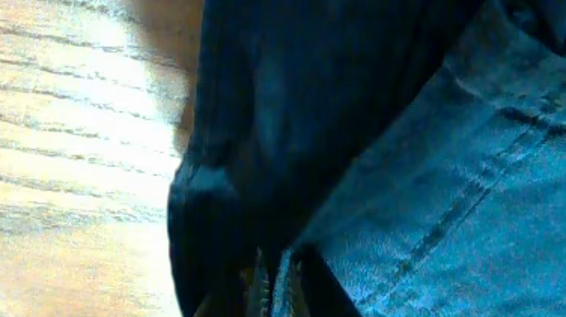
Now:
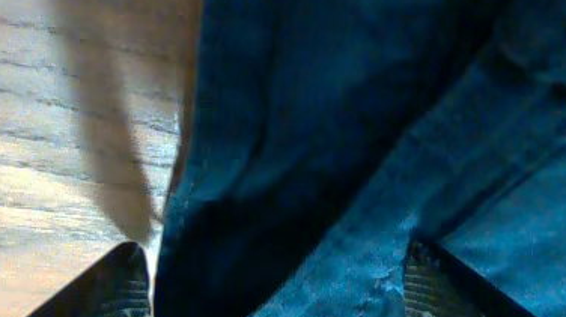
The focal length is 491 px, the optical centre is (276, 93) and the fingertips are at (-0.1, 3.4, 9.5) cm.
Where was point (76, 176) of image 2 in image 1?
[121, 167]
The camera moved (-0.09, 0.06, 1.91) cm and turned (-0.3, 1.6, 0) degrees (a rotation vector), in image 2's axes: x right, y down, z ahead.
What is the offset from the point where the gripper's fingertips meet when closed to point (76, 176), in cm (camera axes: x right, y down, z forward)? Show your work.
Match in image 1: (121, 167)
Lens distortion: small
Without the rotation = (121, 167) rotated by (0.3, -1.6, 0) degrees = (106, 165)
Parallax in x = 106 - 76 = 30 px
Pixels from centre = 106 - 276 = -170 px
Depth = (focal length × move right - pixels from centre × move ahead) / parallax = (491 × (-0.09) - (-170) × 1.91) / 30 = (-44.19 - (-324.7)) / 30 = 280.51 / 30 = 9.4 cm
Right of the camera = (x - centre x) × depth / focal length = (76 - 276) × 9.4 / 491 = -3.8 cm
Down from the camera = (y - centre y) × depth / focal length = (176 - 93) × 9.4 / 491 = 1.6 cm
Offset = (right, down, depth) - fingertips = (-3.8, 1.6, 9.4) - (-0.1, 3.4, 9.5) = (-3.7, -1.8, -0.1) cm
Between the fingers? maybe
